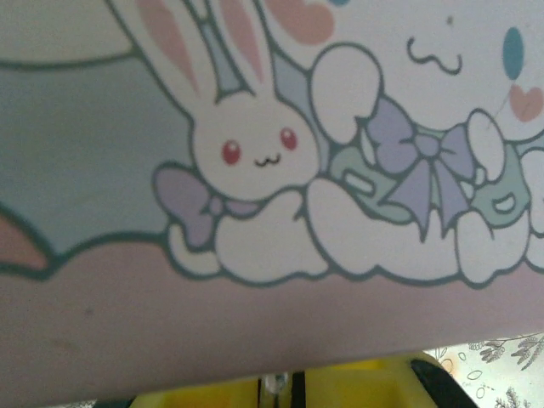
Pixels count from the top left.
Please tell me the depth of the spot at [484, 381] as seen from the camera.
0.170 meters
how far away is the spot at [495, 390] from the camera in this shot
0.173 meters
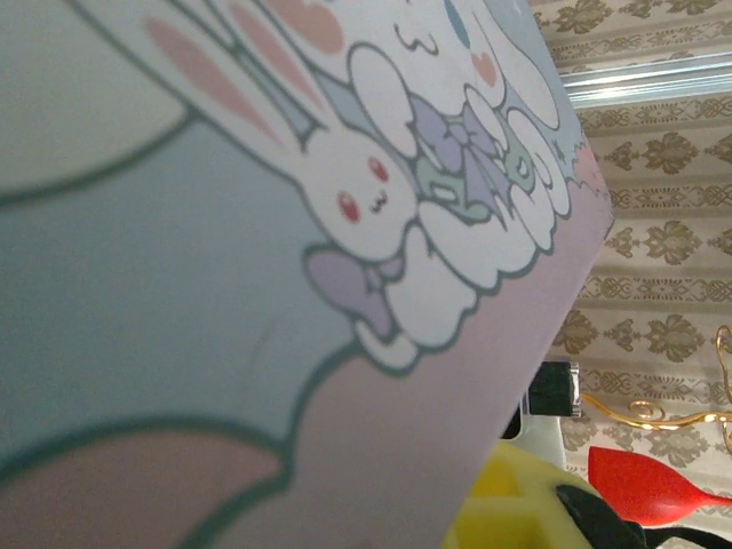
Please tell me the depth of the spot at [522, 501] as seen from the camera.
0.060 meters
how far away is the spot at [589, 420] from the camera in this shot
0.641 meters
